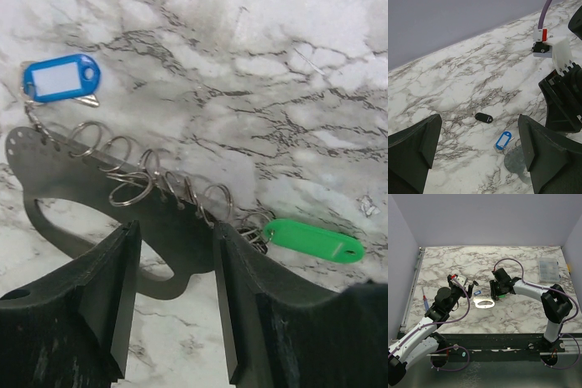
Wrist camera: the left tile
[request] The flat grey metal holder at <84, 178> is how far from the green key at <312, 239>?
[A] 38.4 centimeters
[B] 13.2 centimeters
[C] 7.7 centimeters
[D] 22.5 centimeters
[reply] [B] 13.2 centimeters
[request] How long is the green key at <312, 239> at its longest point?
[A] 21.9 centimeters
[B] 5.0 centimeters
[C] 8.2 centimeters
[D] 13.4 centimeters
[reply] [B] 5.0 centimeters
